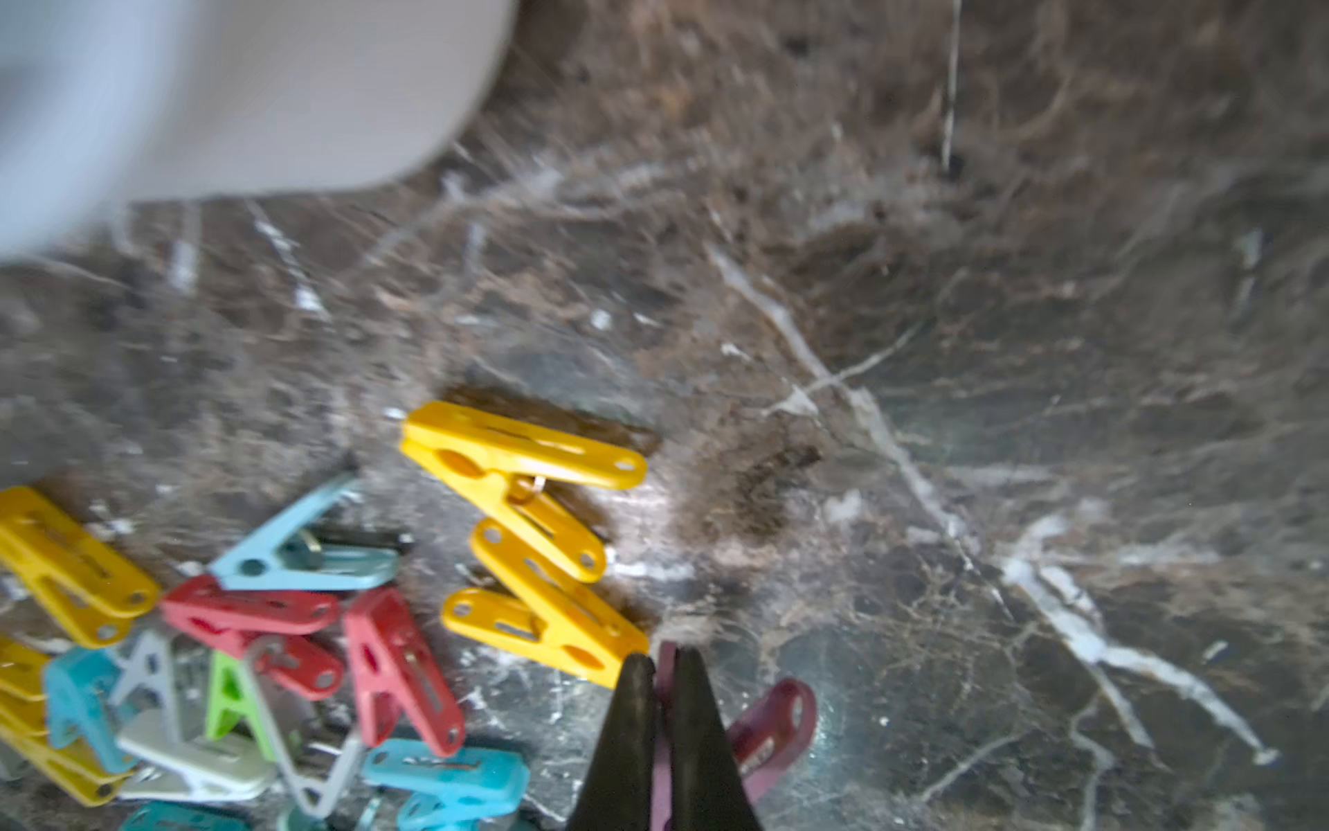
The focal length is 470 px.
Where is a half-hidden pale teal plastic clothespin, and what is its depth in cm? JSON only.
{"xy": [468, 786], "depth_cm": 15.0}
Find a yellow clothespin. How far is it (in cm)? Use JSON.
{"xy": [495, 457], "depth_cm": 10.4}
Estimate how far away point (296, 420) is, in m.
0.13
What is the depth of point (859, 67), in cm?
8.0
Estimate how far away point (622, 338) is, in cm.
10.3
